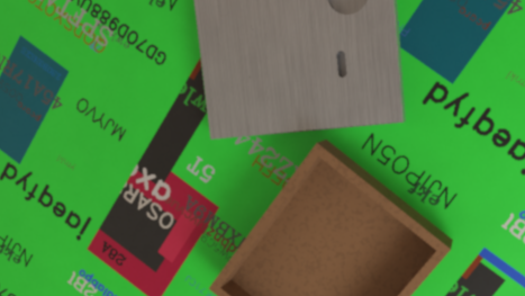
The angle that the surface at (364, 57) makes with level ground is 0 degrees.
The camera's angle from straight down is 18 degrees.
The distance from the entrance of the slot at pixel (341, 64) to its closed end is 0.9 cm.
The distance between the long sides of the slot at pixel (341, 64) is 0.5 cm.
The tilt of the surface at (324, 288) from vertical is 90 degrees.
